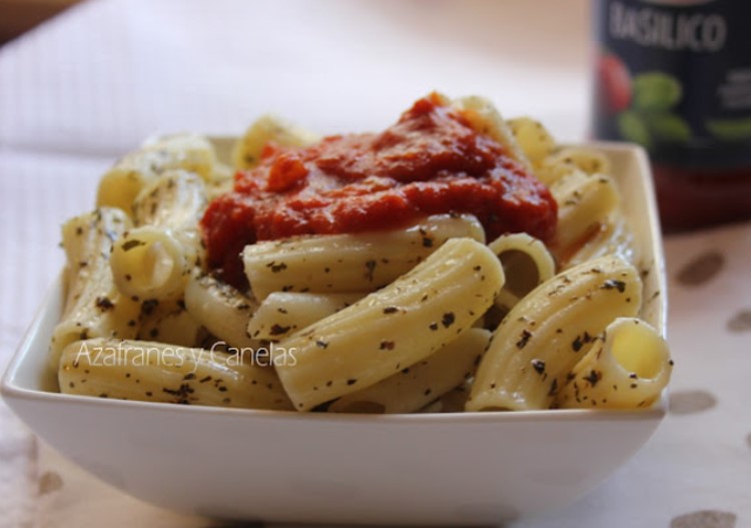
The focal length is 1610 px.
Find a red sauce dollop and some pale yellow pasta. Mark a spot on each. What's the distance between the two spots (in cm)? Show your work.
Red sauce dollop: pixel (379, 187), depth ≈ 33.9 cm
Pale yellow pasta: pixel (348, 256), depth ≈ 32.6 cm
Difference in the image plane ≈ 1.6 cm
Depth difference = 33.9 - 32.6 = 1.3 cm
Total distance = √(difference in the image plane² + depth difference²) = √(1.6² + 1.3²) = 2.1 cm
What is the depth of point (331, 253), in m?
0.33
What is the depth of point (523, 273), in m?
0.34
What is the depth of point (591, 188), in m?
0.37
